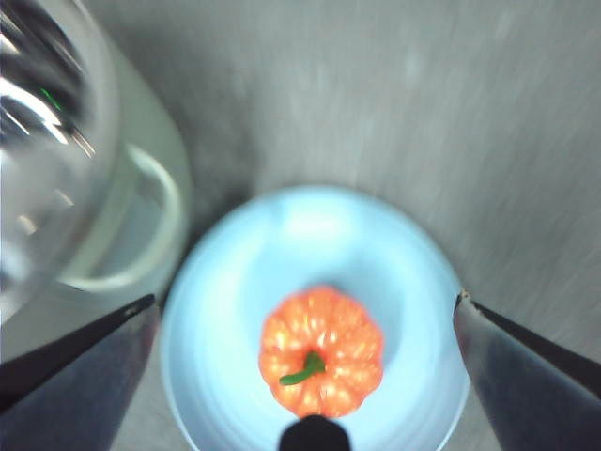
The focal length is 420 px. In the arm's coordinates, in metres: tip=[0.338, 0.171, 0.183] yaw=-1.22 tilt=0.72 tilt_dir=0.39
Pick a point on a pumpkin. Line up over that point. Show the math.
Pumpkin: pixel (321, 350)
Spot straight below the gripper: (311, 338)
Offset right in the image ≈ 0.006 m
Offset up in the image ≈ -0.007 m
Image right, in the arm's axes = (cos(yaw), sin(yaw)) = (cos(-1.22), sin(-1.22)) = (0.344, -0.939)
Image up, in the arm's axes = (-sin(yaw), cos(yaw)) = (0.939, 0.344)
Move = offset right × image right + offset up × image up = 0.006 × (0.344, -0.939) + (-0.007) × (0.939, 0.344) = (-0.005, -0.008) m
Target = tip + move = (0.338, 0.171) + (-0.005, -0.008) = (0.333, 0.163) m
Distance to move = √((-0.005)² + (-0.008)²) = 0.009 m
Already lined up (within 0.02 m)? 0.009 < 0.02, so yes
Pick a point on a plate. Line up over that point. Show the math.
Plate: pixel (226, 283)
Spot straight below the gripper: (311, 338)
Offset right in the image ≈ -0.062 m
Offset up in the image ≈ 0.042 m
Image right, in the arm's axes = (cos(yaw), sin(yaw)) = (cos(-1.22), sin(-1.22)) = (0.344, -0.939)
Image up, in the arm's axes = (-sin(yaw), cos(yaw)) = (0.939, 0.344)
Move = offset right × image right + offset up × image up = -0.062 × (0.344, -0.939) + 0.042 × (0.939, 0.344) = (0.018, 0.073) m
Target = tip + move = (0.338, 0.171) + (0.018, 0.073) = (0.356, 0.244) m
Distance to move = √(0.018² + 0.073²) = 0.075 m
Already lined up (within 0.02 m)? 0.075 ≥ 0.02, so no
